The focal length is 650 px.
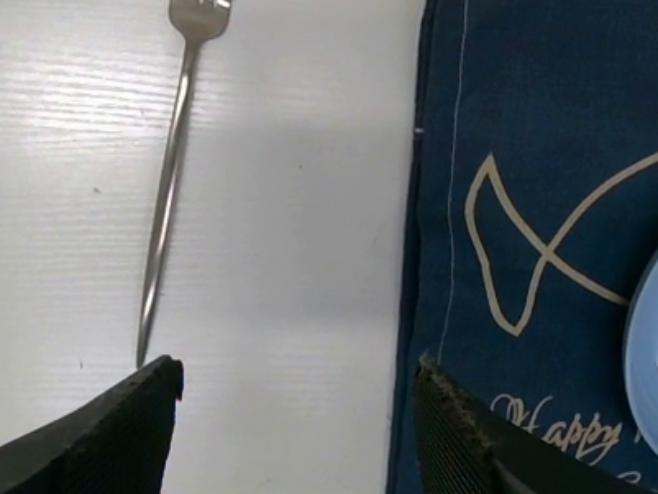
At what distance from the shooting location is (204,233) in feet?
1.058

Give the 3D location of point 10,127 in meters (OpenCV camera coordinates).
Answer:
(-0.148, -0.055, 0.300)

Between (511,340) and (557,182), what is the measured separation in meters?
0.088

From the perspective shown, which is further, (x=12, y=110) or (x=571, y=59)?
(x=571, y=59)

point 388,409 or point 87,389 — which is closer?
point 87,389

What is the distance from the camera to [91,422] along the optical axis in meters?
0.101

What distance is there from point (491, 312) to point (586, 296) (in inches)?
2.16

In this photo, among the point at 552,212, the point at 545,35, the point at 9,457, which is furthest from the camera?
the point at 552,212

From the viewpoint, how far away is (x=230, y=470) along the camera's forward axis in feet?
1.168

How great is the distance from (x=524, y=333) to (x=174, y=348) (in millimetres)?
189

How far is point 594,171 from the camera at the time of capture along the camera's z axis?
0.337m

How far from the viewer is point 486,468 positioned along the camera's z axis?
84mm

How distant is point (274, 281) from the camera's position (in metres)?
0.333

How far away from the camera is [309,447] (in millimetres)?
358

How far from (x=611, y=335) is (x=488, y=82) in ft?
0.519

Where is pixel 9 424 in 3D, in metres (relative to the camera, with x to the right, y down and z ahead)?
(-0.171, 0.095, 0.333)

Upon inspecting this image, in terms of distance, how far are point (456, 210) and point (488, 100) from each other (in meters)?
0.055

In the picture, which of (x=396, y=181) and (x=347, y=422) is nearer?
(x=396, y=181)

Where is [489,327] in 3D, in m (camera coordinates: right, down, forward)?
(0.087, 0.044, 0.349)

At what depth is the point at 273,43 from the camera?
0.306 meters

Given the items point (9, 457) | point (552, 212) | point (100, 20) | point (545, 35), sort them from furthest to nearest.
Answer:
1. point (552, 212)
2. point (545, 35)
3. point (100, 20)
4. point (9, 457)

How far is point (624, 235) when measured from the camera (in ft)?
1.141

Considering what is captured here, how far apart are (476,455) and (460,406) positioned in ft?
0.071
